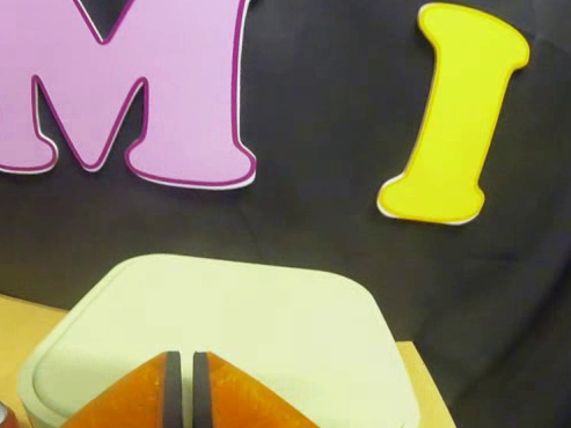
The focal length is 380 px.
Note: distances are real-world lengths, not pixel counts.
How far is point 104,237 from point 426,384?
0.555 metres

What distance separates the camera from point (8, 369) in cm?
39.8

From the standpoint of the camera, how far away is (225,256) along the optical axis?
476 mm

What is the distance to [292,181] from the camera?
428 millimetres

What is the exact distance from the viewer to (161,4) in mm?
312

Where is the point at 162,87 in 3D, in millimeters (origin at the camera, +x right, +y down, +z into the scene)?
(-123, -152, 356)

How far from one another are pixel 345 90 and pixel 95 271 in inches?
17.05

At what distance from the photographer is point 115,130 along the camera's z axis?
1.217ft

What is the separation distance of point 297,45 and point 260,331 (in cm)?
30.9

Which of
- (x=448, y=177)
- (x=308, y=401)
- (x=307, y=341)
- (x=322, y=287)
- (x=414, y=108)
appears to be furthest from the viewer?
(x=448, y=177)

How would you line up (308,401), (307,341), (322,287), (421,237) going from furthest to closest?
1. (421,237)
2. (322,287)
3. (307,341)
4. (308,401)

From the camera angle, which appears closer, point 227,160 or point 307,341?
point 307,341

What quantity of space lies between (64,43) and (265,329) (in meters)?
0.379

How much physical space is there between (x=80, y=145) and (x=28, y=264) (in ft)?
0.893

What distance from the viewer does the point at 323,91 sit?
0.380 m

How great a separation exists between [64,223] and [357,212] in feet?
1.255

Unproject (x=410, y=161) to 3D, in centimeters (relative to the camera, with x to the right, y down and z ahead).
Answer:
(15.2, -6.7, 42.5)

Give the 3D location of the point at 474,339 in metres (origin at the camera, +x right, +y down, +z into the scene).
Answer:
(0.372, 0.260, 0.598)

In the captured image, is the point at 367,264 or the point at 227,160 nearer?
the point at 227,160

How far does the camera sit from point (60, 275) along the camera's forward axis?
49.6 centimetres

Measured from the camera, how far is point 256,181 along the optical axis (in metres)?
0.424

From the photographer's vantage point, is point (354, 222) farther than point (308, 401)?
Yes

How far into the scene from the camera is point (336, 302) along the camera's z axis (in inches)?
10.63
